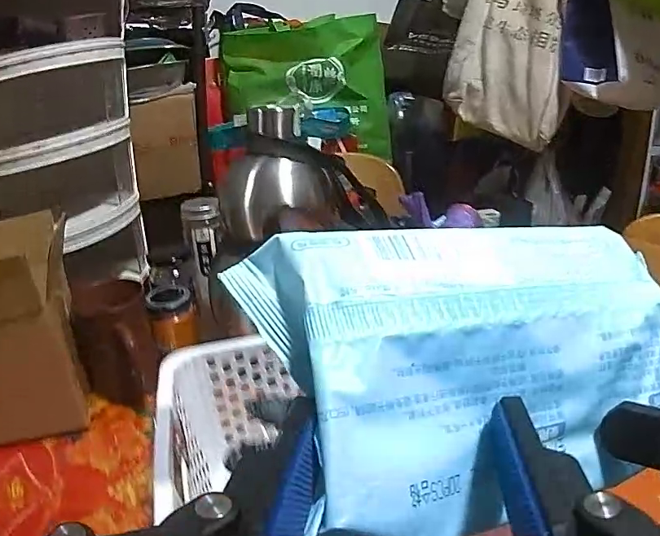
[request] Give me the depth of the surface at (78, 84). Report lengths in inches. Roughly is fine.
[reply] 19
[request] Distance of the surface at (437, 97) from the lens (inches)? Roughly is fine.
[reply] 48
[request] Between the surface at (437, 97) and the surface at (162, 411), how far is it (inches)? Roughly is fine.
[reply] 44
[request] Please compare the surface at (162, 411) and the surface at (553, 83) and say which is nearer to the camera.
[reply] surface at (162, 411)
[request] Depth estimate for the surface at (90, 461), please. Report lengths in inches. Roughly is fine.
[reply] 17
